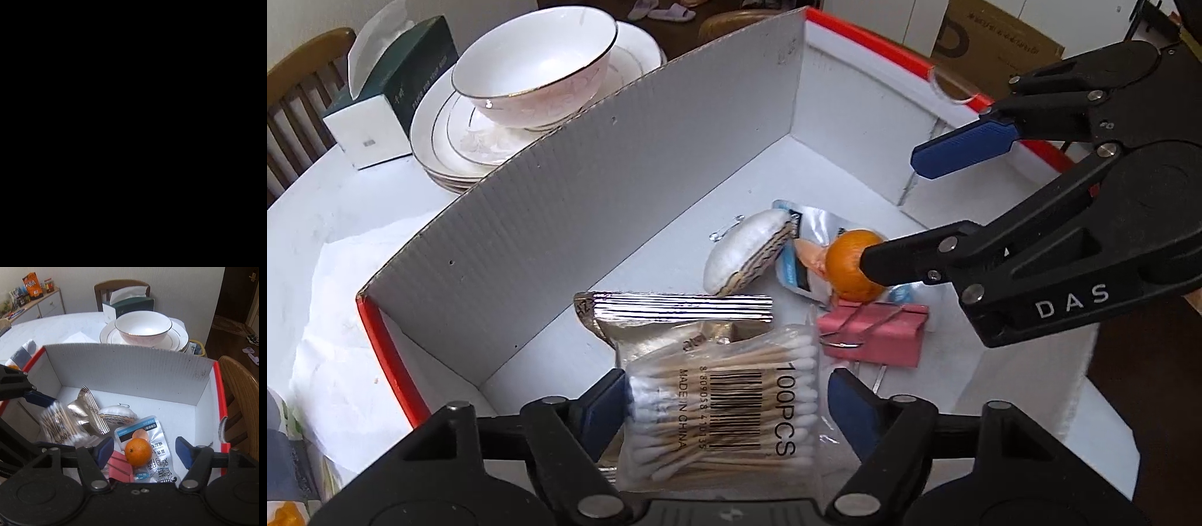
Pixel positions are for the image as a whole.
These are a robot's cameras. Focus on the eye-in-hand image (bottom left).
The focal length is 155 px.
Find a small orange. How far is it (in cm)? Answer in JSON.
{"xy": [138, 452], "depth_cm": 18.1}
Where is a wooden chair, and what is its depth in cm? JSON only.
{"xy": [250, 407], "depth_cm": 28.4}
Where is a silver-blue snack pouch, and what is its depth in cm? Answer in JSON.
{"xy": [162, 452], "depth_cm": 21.7}
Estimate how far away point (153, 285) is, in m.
0.884
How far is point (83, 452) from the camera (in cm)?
8.5
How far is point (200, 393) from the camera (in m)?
0.242
